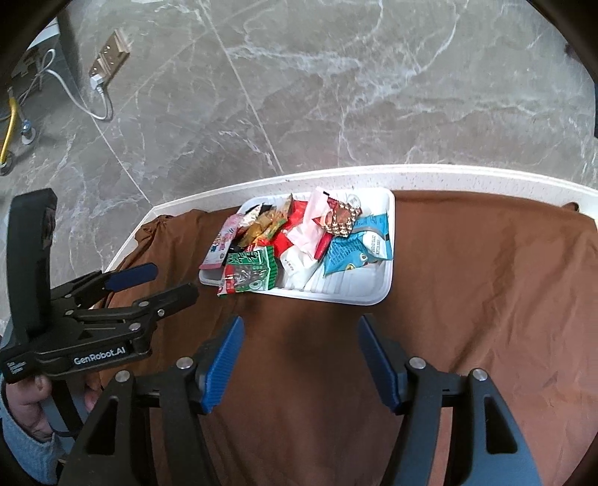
Seen from the camera, the green packet located at (250, 275) lies at a depth of 28 centimetres.
In the real scene, the green packet located at (250, 275) and point (381, 154) are separated by 25 centimetres, point to point.
Point (157, 198) has a depth from the camera of 53 centimetres.
